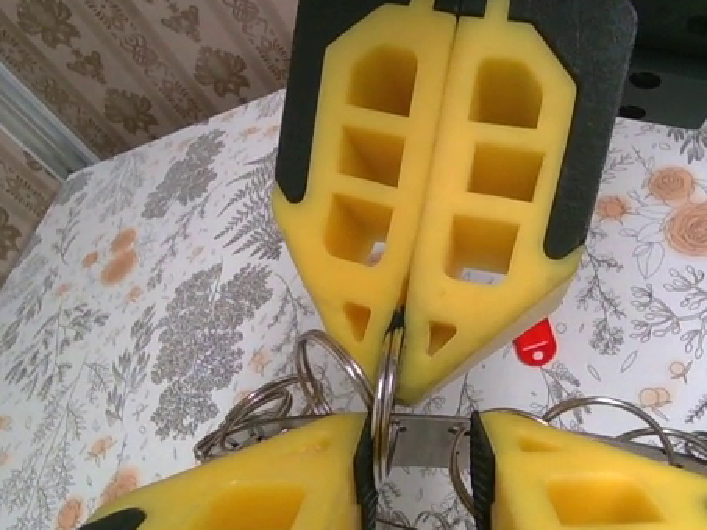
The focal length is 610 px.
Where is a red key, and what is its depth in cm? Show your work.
Pixel: (537, 345)
Endpoints: (517, 355), (554, 336)
Size in pixels = √((554 − 517)² + (355 − 336)²) = 42 px
True size ≈ 2.3 cm
Depth = focal length × true size ÷ size in pixels = 610 × 2.3 ÷ 42 = 33.4 cm
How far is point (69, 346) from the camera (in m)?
0.516
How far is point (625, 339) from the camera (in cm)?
32.0
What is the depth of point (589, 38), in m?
0.089
